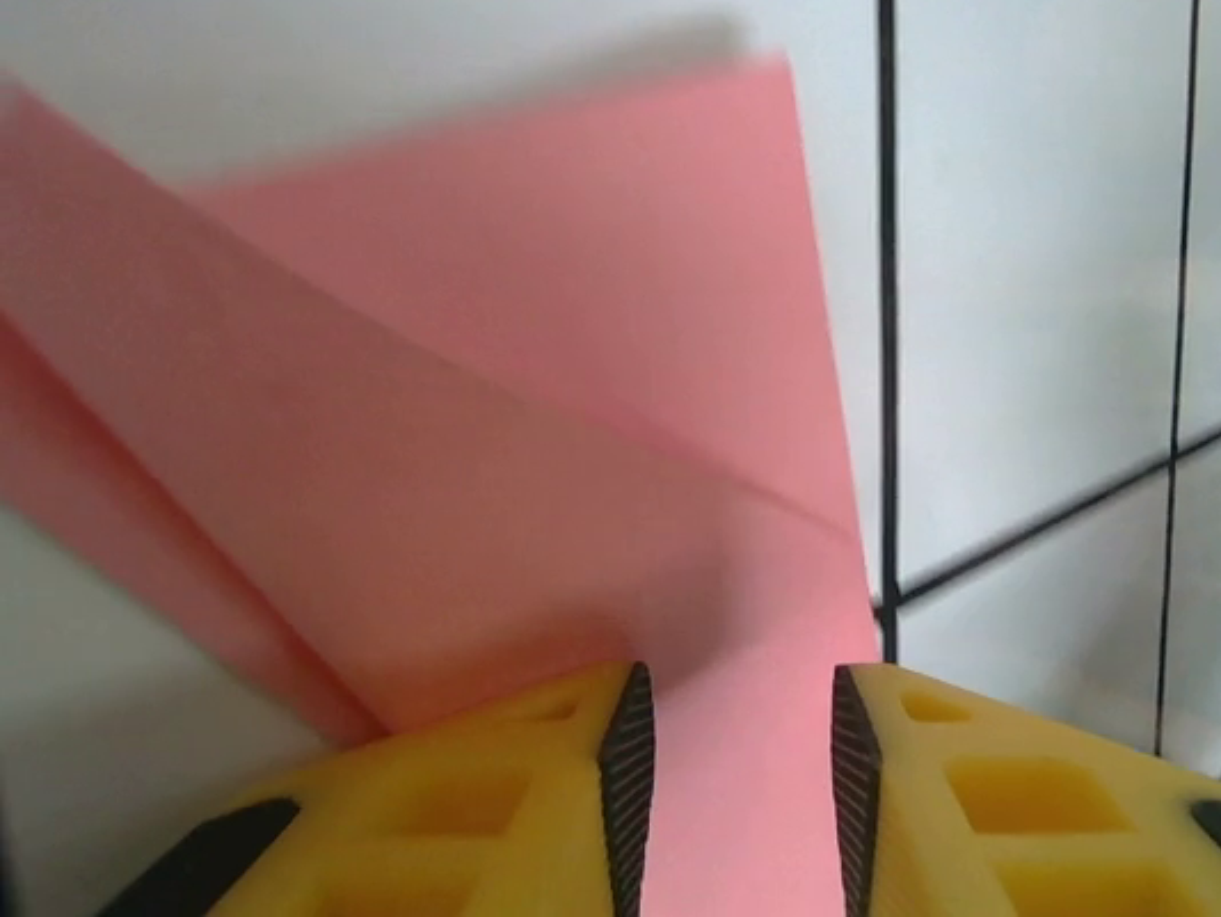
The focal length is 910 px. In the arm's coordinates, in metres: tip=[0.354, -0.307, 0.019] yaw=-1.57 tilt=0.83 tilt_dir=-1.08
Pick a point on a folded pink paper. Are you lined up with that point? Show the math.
Folded pink paper: at (504, 392)
Spot straight below the gripper: (674, 671)
Error right in the picture ≈ -0.020 m
Error up in the picture ≈ 0.033 m
Picture right, in the arm's axes = (cos(yaw), sin(yaw)) = (cos(-1.57), sin(-1.57)) = (0.001, -1.000)
Picture up, in the arm's axes = (-sin(yaw), cos(yaw)) = (1.000, 0.001)
Move = error right · picture right + error up · picture up = -0.020 · (0.001, -1.000) + 0.033 · (1.000, 0.001) = (0.033, 0.020) m
Goal = tip + move = (0.354, -0.307) + (0.033, 0.020) = (0.387, -0.287) m
Length of the move = √(0.033² + 0.020²) = 0.039 m
Lined up (within 0.02 m)? 0.039 ≥ 0.02, so no
